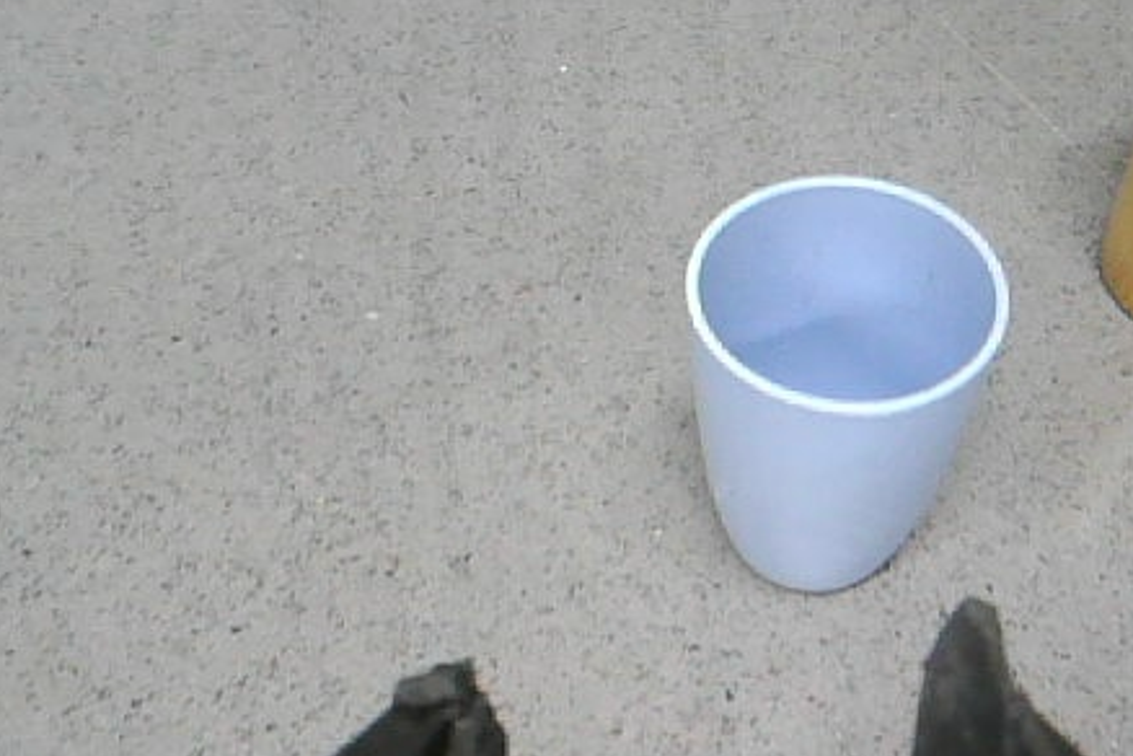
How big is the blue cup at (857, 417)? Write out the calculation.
Real size: about 11.1 cm
Endpoints: (838, 178), (870, 573)
Size in the image = sqrt((870 - 838)^2 + (573 - 178)^2) = 396 px
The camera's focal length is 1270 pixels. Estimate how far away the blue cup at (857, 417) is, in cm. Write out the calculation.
Depth = focal length * real size / size in the image = 1270 * 11.1 / 396 = 35.6 cm
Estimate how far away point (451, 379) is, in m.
0.423
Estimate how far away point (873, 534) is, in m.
0.341
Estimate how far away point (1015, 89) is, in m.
0.521
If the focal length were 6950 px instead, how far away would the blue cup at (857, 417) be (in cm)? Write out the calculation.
Depth = focal length * real size / size in the image = 6950 * 11.1 / 396 = 194.8 cm
